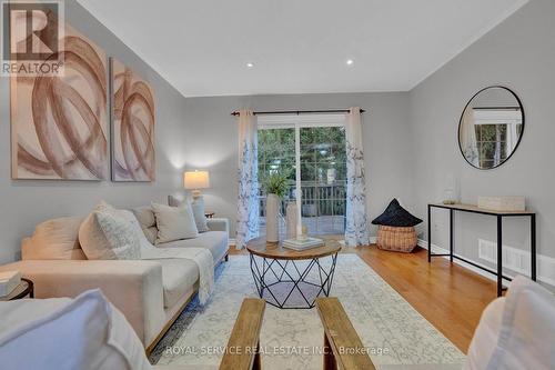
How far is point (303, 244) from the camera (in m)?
2.505
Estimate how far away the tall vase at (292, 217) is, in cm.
271.1
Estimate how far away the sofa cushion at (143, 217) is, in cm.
289.8
